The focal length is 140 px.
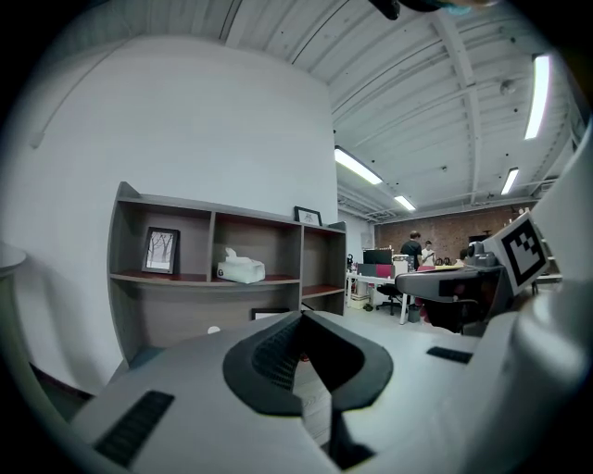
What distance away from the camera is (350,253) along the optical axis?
4.54 m

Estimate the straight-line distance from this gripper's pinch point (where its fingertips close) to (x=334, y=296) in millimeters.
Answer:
625

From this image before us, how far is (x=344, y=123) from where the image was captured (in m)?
1.51

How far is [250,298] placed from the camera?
1.701ft

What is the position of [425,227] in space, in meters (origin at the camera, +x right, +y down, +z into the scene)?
(4.292, -0.427, 3.790)

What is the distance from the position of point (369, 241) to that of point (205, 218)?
5.54 m

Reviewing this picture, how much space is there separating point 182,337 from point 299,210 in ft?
2.38

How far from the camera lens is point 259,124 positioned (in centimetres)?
58.7

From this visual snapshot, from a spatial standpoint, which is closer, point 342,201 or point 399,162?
point 399,162

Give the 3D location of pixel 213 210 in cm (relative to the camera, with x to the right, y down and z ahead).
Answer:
(-24.9, -8.5, 36.5)

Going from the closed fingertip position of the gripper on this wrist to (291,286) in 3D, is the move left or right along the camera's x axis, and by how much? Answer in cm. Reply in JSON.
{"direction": "left", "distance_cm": 4.0}

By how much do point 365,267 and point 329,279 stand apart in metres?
2.26

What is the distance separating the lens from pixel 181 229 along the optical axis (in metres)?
0.41

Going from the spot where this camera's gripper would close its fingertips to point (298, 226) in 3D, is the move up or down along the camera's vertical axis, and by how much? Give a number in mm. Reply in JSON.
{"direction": "up", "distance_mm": 105}

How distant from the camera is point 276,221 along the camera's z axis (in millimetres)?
485

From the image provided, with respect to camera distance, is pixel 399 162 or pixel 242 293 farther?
pixel 399 162

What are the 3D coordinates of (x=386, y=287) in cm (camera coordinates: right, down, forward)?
(180.9, 98.9, 253.9)

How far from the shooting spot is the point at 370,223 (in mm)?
5223

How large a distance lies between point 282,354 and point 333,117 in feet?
7.17

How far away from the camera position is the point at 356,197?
354.4cm

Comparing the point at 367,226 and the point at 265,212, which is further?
the point at 367,226

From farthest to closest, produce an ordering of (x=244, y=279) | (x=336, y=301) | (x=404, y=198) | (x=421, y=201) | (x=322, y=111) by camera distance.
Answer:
1. (x=421, y=201)
2. (x=404, y=198)
3. (x=322, y=111)
4. (x=336, y=301)
5. (x=244, y=279)

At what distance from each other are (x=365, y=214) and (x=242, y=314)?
5020mm

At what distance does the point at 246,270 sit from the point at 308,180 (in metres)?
0.56

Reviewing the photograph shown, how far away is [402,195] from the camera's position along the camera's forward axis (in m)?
2.71

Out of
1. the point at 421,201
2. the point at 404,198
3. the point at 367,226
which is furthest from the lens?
the point at 367,226

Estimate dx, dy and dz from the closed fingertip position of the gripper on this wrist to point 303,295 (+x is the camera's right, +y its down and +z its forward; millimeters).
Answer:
(8, 159, 398)
